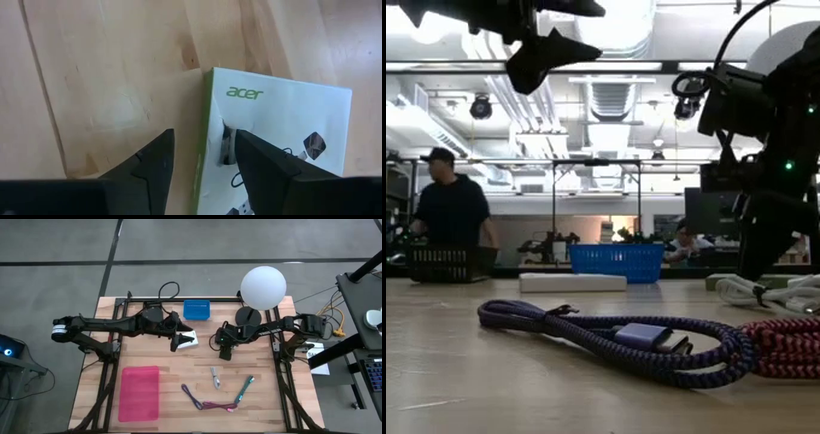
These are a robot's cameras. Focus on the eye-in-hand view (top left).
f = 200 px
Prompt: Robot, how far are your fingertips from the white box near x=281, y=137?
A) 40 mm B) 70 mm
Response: A)

